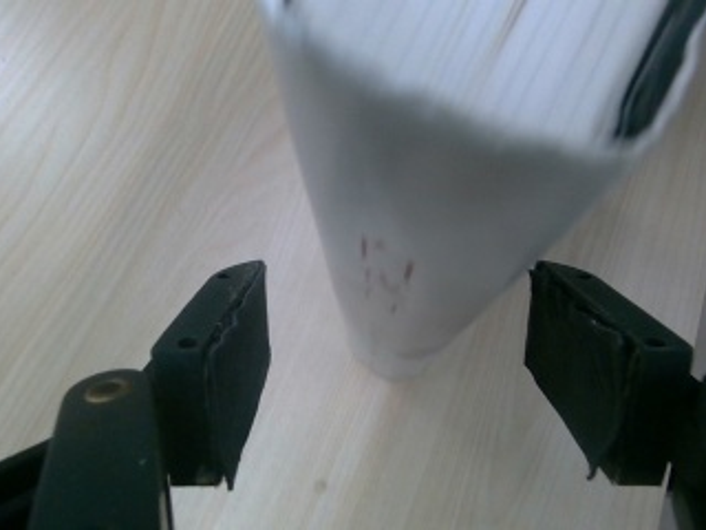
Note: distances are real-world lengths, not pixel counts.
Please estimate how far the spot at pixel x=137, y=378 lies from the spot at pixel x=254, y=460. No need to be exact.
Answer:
176 millimeters
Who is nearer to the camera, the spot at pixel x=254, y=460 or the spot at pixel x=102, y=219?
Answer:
the spot at pixel x=254, y=460
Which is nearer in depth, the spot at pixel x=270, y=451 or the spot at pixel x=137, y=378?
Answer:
the spot at pixel x=137, y=378
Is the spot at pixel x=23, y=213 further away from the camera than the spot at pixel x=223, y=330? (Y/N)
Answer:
Y
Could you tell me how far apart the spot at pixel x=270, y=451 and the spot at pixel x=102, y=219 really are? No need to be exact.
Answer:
156 millimeters
